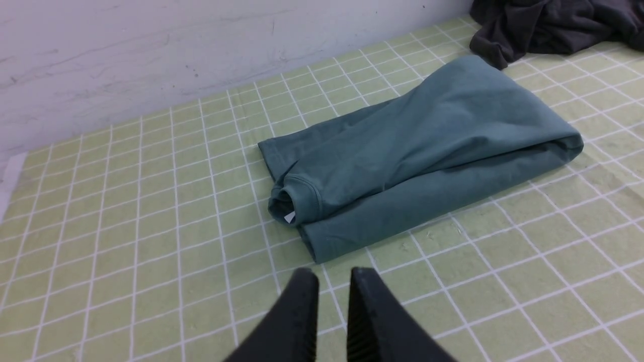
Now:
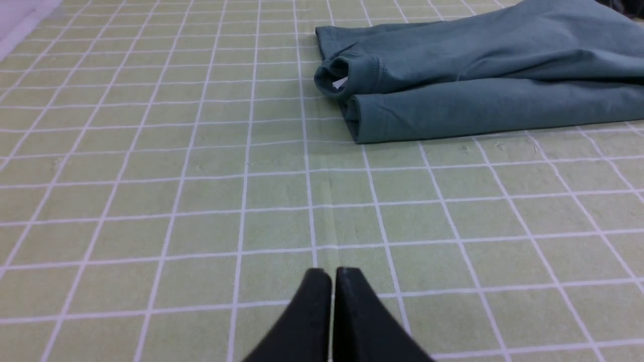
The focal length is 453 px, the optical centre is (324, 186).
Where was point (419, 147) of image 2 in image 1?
[368, 253]
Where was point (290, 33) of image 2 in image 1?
[237, 149]
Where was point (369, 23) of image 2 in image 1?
[303, 122]
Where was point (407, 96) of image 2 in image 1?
[347, 219]
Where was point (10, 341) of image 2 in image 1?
out of view
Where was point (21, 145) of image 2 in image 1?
[40, 343]
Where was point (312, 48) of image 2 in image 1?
[259, 162]
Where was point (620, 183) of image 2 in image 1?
[529, 250]
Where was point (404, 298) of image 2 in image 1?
out of view
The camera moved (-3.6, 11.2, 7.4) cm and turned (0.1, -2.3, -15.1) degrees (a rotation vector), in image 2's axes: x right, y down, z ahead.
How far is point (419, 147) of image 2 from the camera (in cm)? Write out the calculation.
Match in image 1: (368, 253)
Lens distortion: small
With the camera's turn undone = (368, 253) rotated by (-0.1, 2.3, 15.1) degrees = (367, 266)
Shift in y = 266 − 147 = 119 px
Pixels from centre = 266 − 186 = 80 px
Depth = (focal length × move down − pixels from centre × move ahead) ÷ shift = (453 × 11.2 − 80 × 7.4) ÷ 119 = (5073.6 − 592) ÷ 119 = 4481.6 ÷ 119 = 37.7 cm
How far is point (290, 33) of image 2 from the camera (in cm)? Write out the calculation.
Match in image 1: (237, 149)
Lens distortion: small
With the camera's turn undone = (237, 149) rotated by (-0.1, 2.3, 15.1) degrees = (268, 131)
Shift in y = 131 − 33 = 98 px
Pixels from centre = 131 − 186 = -55 px
Depth = (focal length × move down − pixels from centre × move ahead) ÷ shift = (453 × 11.2 − (-55) × 7.4) ÷ 98 = (5073.6 − (-407)) ÷ 98 = 5480.6 ÷ 98 = 55.9 cm
